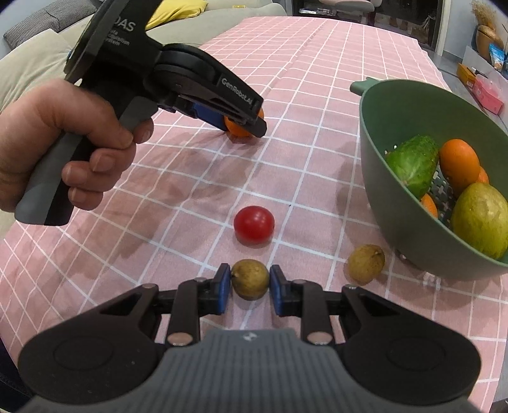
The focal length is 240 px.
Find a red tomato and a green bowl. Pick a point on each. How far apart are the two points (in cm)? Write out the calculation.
Red tomato: pixel (254, 222), depth ≈ 16.9 cm
Green bowl: pixel (397, 109), depth ≈ 18.2 cm
Difference across the image ≈ 17.7 cm
Depth difference = 18.2 - 16.9 = 1.3 cm
Straight-line distance = √(difference across the image² + depth difference²) = √(17.7² + 1.3²) = 17.7 cm
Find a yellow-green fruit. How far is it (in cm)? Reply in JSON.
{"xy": [249, 274], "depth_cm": 13.3}
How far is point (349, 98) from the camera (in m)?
0.285
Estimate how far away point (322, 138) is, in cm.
24.2
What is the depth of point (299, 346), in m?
0.053
